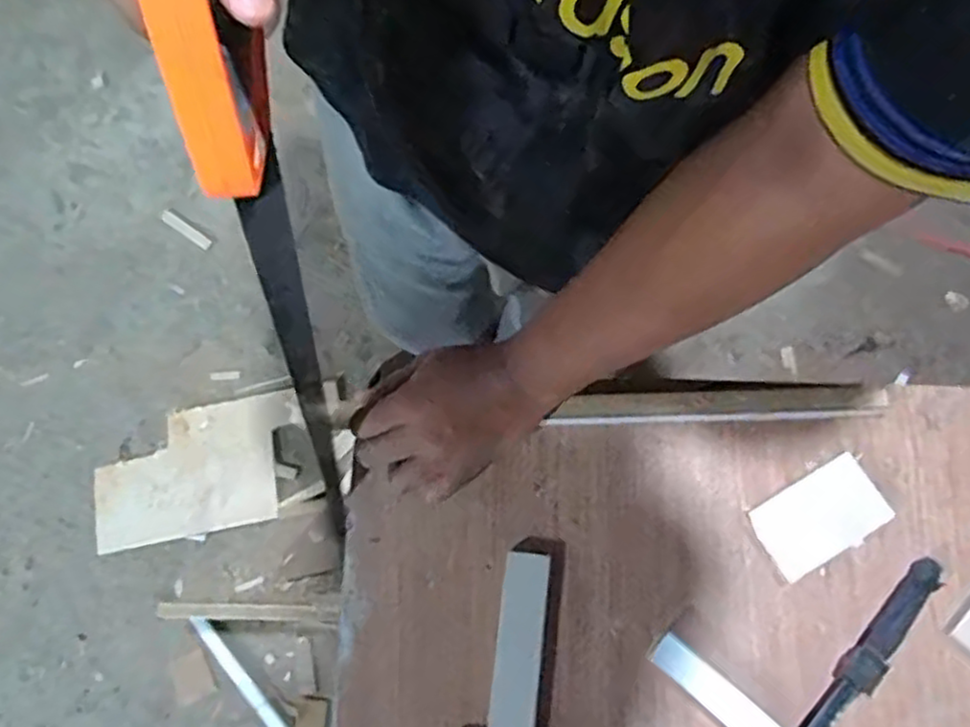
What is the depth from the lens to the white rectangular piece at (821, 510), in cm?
51.7
